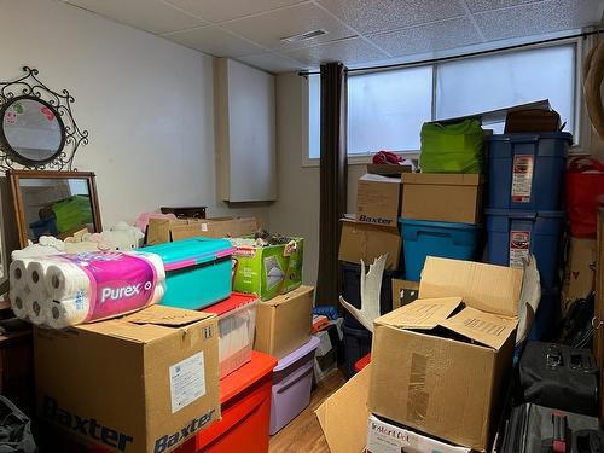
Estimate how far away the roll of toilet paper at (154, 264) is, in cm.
147.5
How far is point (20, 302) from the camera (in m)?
1.315
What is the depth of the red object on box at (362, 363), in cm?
224.4
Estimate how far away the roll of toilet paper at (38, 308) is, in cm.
127.1
